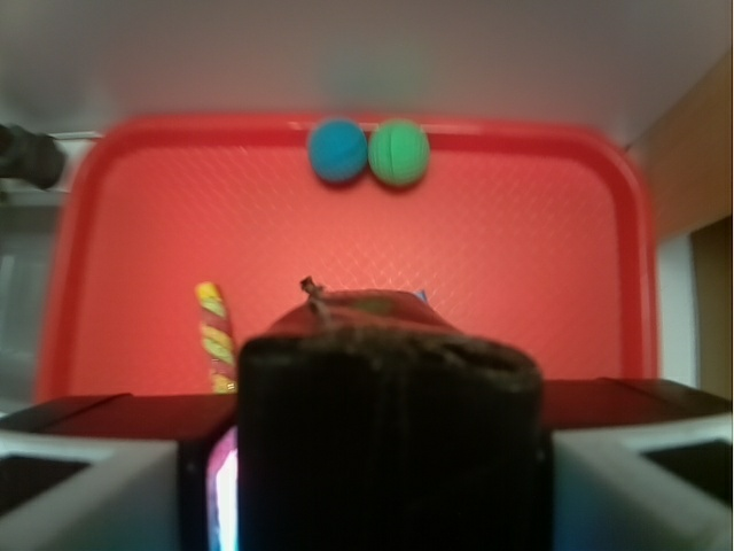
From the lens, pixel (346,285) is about 265 mm away.
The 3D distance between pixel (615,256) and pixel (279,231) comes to 243 mm.
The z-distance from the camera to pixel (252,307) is 265 mm.
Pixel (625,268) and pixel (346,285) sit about 198 mm from each other.
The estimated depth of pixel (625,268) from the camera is 257 mm.
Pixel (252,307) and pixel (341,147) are 127 mm apart.
